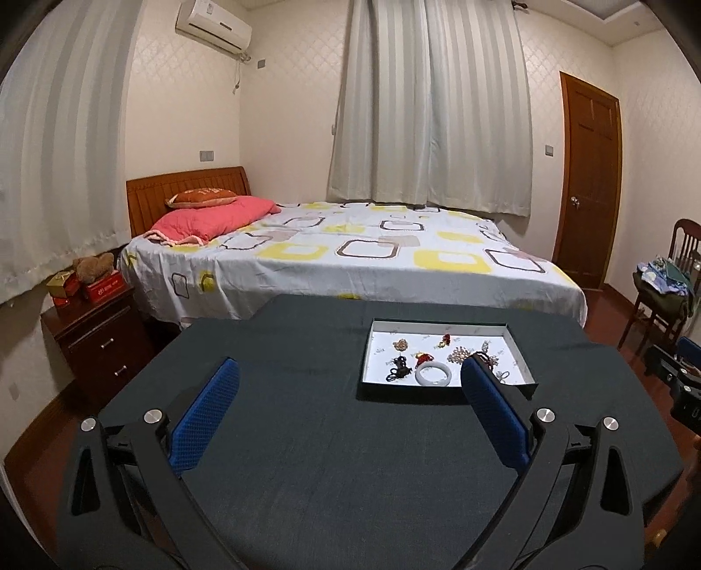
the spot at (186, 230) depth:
1.170 metres
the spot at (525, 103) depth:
1.470 metres
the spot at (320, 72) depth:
1.766 metres
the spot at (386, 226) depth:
1.363 metres
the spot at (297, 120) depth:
1.971 metres
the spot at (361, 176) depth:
2.017 metres
